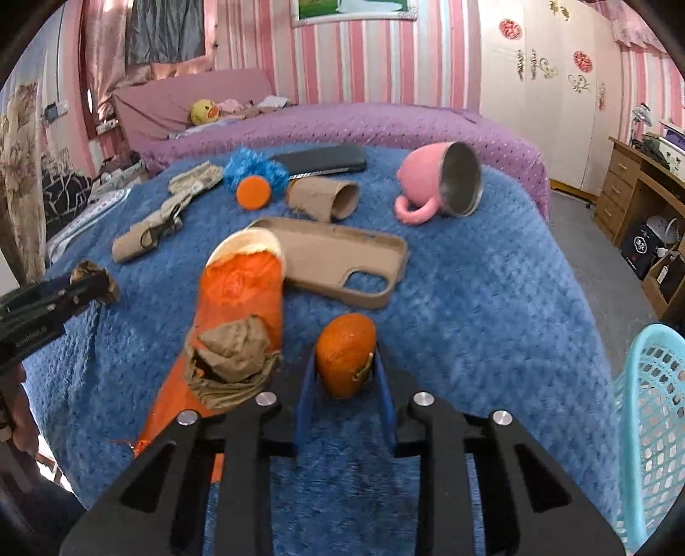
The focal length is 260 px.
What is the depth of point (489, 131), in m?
0.85
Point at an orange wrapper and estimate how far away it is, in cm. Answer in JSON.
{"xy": [240, 291], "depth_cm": 14.9}
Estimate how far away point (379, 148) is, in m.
0.40
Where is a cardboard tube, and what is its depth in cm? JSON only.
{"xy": [321, 198], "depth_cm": 23.0}
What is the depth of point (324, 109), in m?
1.47
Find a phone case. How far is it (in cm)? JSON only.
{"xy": [342, 261], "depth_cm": 20.1}
